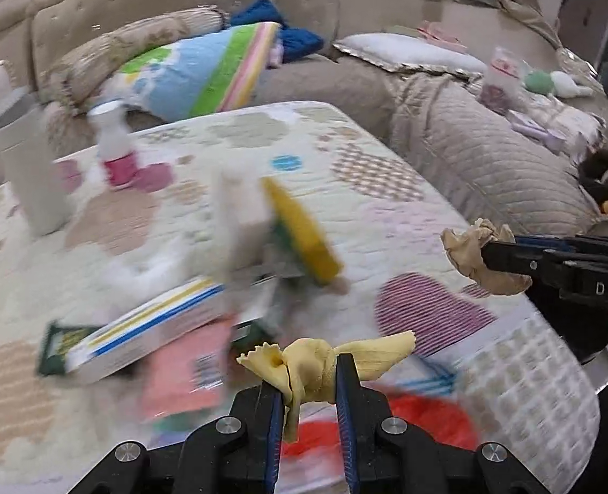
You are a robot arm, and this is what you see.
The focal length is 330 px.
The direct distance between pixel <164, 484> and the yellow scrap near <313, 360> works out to 7 cm.
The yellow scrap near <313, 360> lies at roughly 12 cm from the camera.
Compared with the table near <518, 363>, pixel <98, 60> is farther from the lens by 48 cm.
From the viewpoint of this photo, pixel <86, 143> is 81 cm away.
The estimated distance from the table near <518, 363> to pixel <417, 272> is 13 cm.
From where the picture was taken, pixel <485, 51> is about 136 cm away.
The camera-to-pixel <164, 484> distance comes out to 6 cm.
